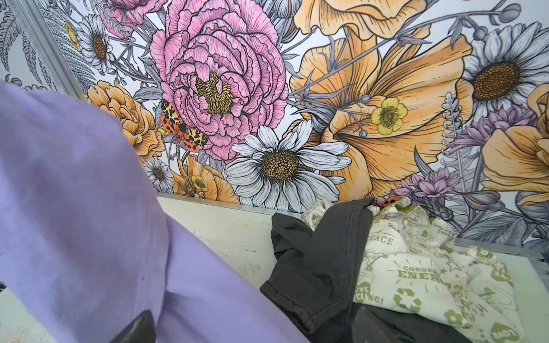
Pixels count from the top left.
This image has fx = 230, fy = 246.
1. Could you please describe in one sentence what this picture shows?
Purple, dark and printed pale fabrics lie on a light surface in front of a wall covered with a large, colourful floral design.
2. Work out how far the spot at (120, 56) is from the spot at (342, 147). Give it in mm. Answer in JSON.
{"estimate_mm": 594}
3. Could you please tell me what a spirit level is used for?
A spirit level is used to check whether a surface is perfectly horizontal or vertical.
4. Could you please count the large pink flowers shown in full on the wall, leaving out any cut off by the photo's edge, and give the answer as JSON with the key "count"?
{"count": 1}
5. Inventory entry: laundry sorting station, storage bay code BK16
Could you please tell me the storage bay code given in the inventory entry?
The storage bay code is BK16.
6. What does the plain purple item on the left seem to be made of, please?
Woven fabric
